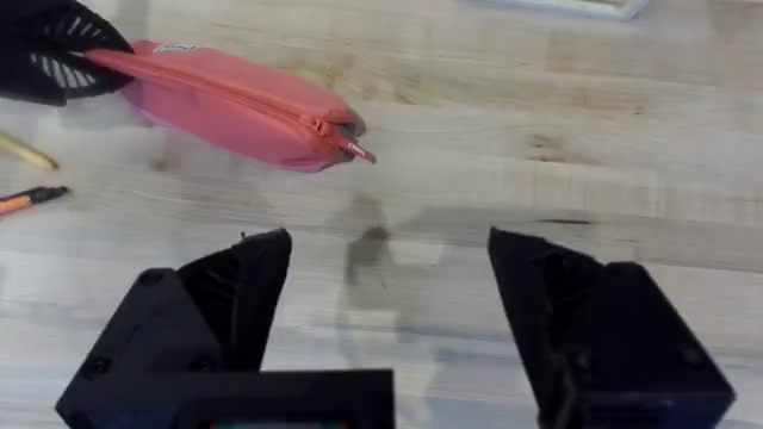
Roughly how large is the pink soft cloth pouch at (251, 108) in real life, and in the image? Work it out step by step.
Physical span ≈ 22.1 cm
Edges: (86, 53), (355, 143)
Span in pixels = √((355 - 86)² + (143 - 53)²) = 284 px
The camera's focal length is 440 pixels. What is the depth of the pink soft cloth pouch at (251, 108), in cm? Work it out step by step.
Distance from the camera = focal length × physical span / span in pixels = 440 × 22.1 / 284 = 34.2 cm
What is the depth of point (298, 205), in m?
0.430
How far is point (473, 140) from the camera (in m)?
0.434
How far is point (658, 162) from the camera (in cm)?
43.2
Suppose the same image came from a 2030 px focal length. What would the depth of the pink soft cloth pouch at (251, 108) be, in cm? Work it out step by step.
Distance from the camera = focal length × physical span / span in pixels = 2030 × 22.1 / 284 = 158.0 cm
